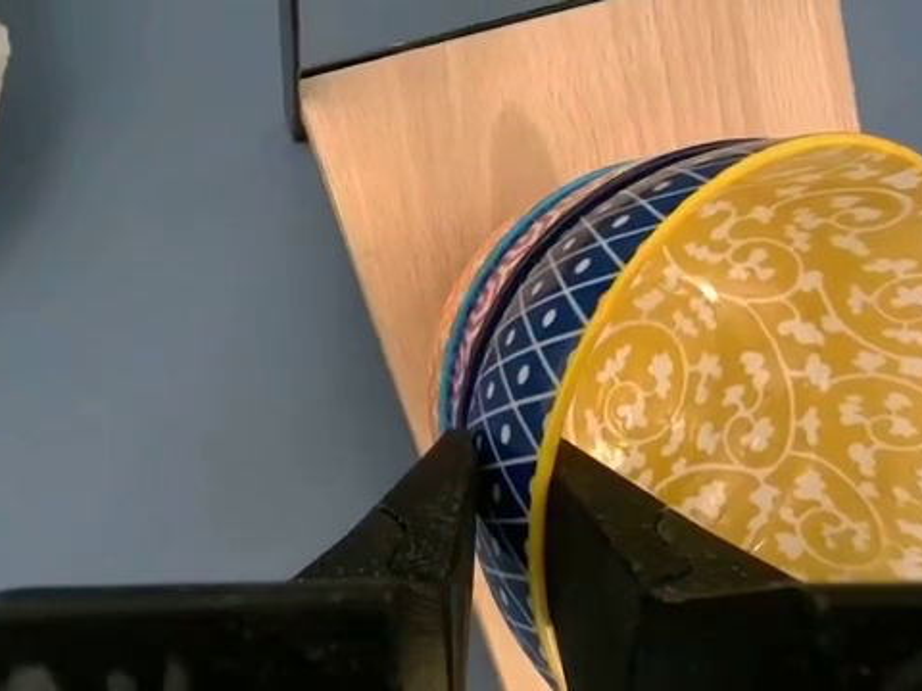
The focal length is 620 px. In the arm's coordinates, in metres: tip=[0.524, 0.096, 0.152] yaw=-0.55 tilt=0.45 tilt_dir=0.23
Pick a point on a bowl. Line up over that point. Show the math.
Bowl: at (757, 354)
Where the gripper would land: (356, 388)
Offset right in the image ≈ 0.078 m
Offset up in the image ≈ 0.017 m
Image right, in the arm's axes = (cos(yaw), sin(yaw)) = (cos(-0.55), sin(-0.55)) = (0.853, -0.523)
Image up, in the arm's axes = (-sin(yaw), cos(yaw)) = (0.523, 0.853)
Move = offset right * image right + offset up * image up = 0.078 * (0.853, -0.523) + 0.017 * (0.523, 0.853) = (0.075, -0.026) m
Target = tip + move = (0.524, 0.096) + (0.075, -0.026) = (0.599, 0.070) m
Length of the move = sqrt(0.075^2 + (-0.026)^2) = 0.079 m
Lined up already (within 0.02 m)? 0.079 >= 0.02, so no
